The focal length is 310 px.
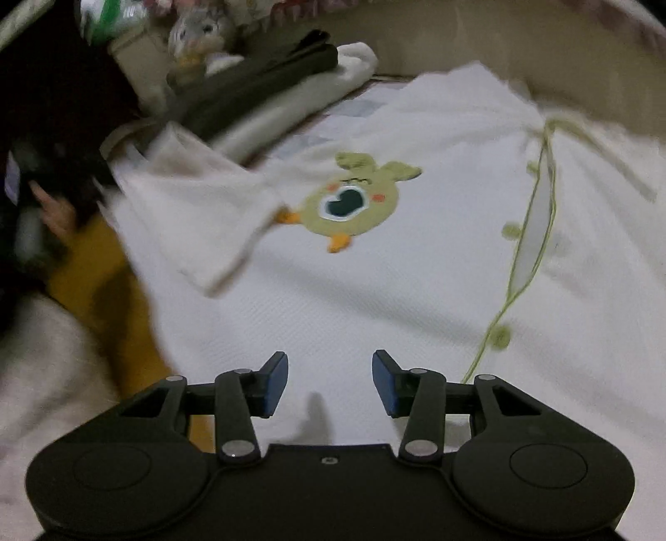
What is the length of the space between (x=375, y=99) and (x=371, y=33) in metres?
0.211

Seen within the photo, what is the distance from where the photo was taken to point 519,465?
4.5 cm

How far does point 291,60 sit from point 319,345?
434 millimetres

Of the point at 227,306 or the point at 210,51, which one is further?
the point at 210,51

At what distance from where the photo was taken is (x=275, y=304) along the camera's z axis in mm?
231

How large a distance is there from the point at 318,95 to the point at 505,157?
1.063 ft

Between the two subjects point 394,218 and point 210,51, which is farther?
point 210,51

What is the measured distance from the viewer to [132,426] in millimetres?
56

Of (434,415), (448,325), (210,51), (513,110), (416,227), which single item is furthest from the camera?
(210,51)

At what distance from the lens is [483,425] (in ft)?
0.214

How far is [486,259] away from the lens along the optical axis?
204 millimetres

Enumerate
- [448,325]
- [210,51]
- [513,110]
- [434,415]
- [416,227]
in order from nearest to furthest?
[434,415]
[448,325]
[416,227]
[513,110]
[210,51]

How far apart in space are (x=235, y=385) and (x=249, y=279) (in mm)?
172

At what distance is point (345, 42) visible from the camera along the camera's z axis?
0.524 m

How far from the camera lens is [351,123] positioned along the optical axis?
40.0 centimetres

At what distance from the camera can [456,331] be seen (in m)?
0.181

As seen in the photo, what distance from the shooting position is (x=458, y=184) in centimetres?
25.6

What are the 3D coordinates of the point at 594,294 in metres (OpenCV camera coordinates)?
(0.192, 0.005, 0.164)

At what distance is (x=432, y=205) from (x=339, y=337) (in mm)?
137

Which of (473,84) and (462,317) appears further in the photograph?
(473,84)

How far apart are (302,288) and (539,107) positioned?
0.427 metres

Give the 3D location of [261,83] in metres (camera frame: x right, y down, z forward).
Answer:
(-0.101, -0.296, 0.370)

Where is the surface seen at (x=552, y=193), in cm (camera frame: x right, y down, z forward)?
(20.4, -8.6, 21.9)
